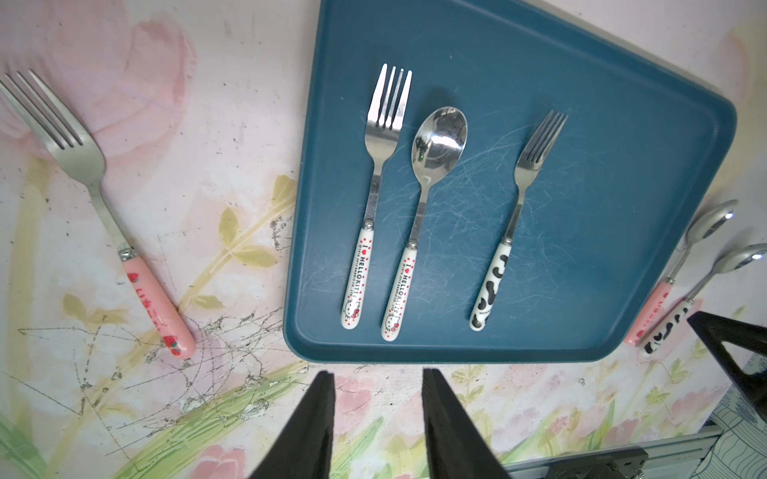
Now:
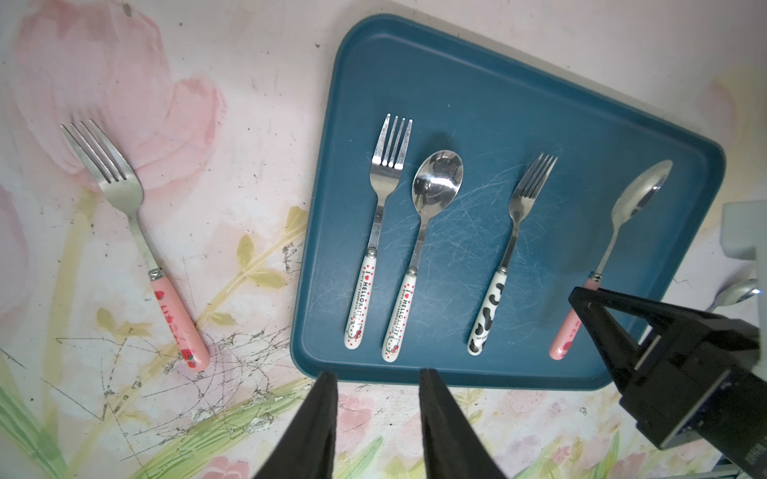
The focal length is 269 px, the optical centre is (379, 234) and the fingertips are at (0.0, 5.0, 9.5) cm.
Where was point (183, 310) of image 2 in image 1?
[161, 294]
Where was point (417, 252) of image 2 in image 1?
[417, 223]
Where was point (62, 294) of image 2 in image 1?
[19, 280]
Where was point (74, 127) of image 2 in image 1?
[11, 81]
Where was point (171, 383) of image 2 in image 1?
[155, 372]
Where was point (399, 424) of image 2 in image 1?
[399, 404]
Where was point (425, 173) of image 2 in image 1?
[427, 131]
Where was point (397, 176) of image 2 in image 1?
[395, 138]
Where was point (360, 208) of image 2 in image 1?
[355, 176]
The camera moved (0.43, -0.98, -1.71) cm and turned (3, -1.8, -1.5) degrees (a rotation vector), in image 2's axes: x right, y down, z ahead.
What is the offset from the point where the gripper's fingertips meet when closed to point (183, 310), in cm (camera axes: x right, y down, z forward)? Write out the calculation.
In image 1: (161, 294)
Lens distortion: small, but non-square pixels can throw off triangulation
Depth by eye ≈ 20.5 cm
Right of the camera ≈ -15.0 cm
Down from the camera ≈ 5.5 cm
Offset = (right, down, depth) − fingertips = (-15.0, 5.5, 20.5) − (0.0, 5.0, 9.5) = (-15.0, 0.5, 11.0) cm
Between the fingers? no
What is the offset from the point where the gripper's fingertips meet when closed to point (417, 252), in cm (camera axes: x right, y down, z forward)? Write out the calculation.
In image 1: (417, 223)
Lens distortion: small, but non-square pixels can throw off triangulation
Depth by eye ≈ 22.2 cm
Right of the camera = (x − centre x) × depth / focal length = (417 − 379) × 22.2 / 269 = 3.1 cm
Down from the camera = (y − centre y) × depth / focal length = (252 − 234) × 22.2 / 269 = 1.5 cm
Offset = (right, down, depth) − fingertips = (3.1, 1.5, 22.2) − (0.0, 5.0, 9.5) = (3.1, -3.5, 12.7) cm
Between the fingers? no
